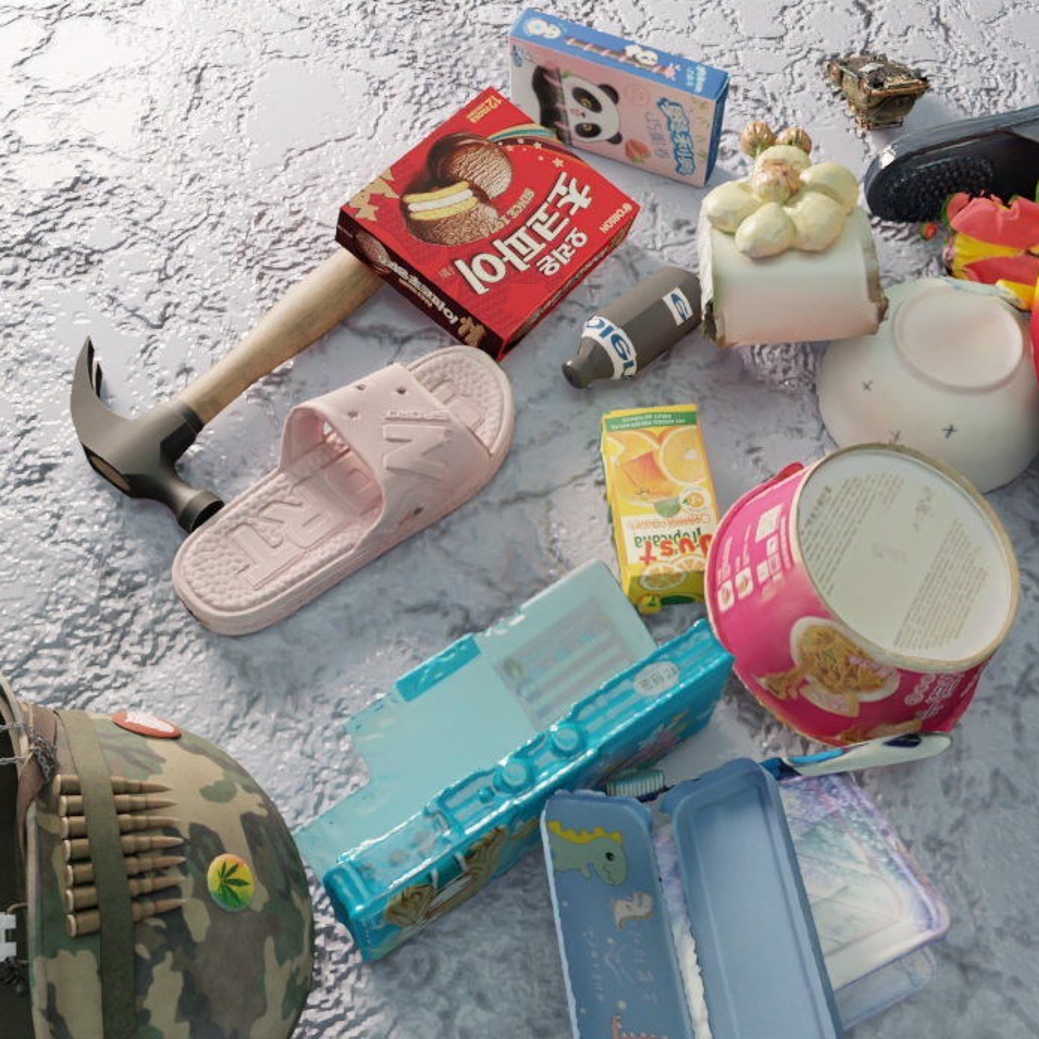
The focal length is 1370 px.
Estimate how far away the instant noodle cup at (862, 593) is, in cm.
76.1
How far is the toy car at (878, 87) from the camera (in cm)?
102.6
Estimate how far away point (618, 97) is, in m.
0.952
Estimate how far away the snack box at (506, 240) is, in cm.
90.6
